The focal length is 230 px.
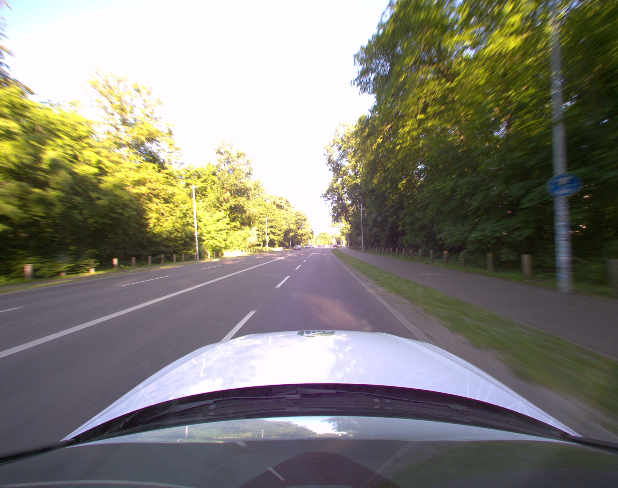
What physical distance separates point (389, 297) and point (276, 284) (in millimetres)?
4256

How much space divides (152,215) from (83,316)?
18833 mm

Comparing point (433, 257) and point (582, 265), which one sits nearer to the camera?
point (582, 265)

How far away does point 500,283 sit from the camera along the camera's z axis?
7.64 metres

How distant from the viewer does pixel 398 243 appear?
26774mm

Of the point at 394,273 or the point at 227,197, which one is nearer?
the point at 394,273

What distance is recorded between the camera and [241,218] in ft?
186

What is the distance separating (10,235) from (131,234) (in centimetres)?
841

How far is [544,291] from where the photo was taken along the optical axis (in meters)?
6.42

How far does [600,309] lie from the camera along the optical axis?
466 centimetres

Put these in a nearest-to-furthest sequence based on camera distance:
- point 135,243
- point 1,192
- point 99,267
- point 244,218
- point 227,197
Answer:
point 1,192
point 99,267
point 135,243
point 227,197
point 244,218

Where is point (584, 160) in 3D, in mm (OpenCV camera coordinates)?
(8051, -2419, 6880)

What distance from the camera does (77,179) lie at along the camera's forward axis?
37.9 ft

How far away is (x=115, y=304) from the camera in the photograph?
617 cm

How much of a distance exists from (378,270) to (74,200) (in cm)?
1623

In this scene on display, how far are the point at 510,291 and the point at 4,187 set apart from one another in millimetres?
19217

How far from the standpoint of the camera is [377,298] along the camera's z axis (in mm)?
6591

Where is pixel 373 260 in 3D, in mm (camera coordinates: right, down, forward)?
(5195, 1548, 19851)

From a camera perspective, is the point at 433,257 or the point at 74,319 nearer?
the point at 74,319

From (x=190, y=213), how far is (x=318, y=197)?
46.3m

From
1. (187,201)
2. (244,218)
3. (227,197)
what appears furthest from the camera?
(244,218)

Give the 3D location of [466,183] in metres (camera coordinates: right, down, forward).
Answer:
(6.52, -2.50, 9.85)

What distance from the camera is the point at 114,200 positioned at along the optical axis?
1342cm
